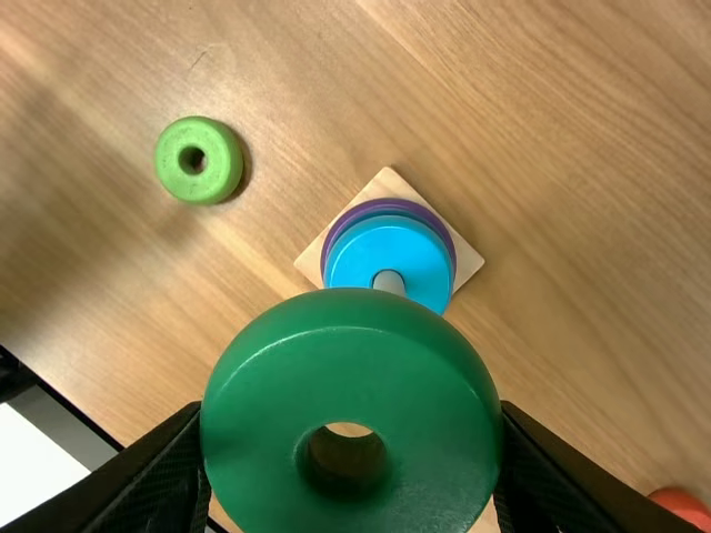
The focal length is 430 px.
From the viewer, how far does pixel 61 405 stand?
0.358 m

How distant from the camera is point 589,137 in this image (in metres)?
0.258

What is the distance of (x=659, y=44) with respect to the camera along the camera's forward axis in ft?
0.802

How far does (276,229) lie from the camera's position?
0.931 ft

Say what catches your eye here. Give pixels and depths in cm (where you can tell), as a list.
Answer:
- peg [389,281]: 19.5 cm
- dark green ring [356,361]

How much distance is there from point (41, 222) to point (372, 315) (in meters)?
0.307

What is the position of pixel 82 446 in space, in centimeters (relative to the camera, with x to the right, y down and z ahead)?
(-21.7, 14.6, 34.8)

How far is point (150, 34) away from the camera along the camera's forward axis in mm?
264

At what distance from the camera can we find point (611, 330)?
281mm

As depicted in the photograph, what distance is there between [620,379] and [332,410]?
28.2cm

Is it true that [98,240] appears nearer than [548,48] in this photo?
No

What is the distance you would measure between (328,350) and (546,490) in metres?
0.042

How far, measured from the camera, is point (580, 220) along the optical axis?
0.268 m

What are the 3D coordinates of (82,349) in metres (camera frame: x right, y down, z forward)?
(-0.194, 0.059, 0.312)

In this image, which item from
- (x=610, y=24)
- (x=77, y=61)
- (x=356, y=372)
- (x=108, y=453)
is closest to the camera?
(x=356, y=372)

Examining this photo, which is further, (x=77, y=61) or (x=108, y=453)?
(x=108, y=453)

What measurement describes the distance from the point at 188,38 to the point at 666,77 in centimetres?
28.5

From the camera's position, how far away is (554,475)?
6.5 cm
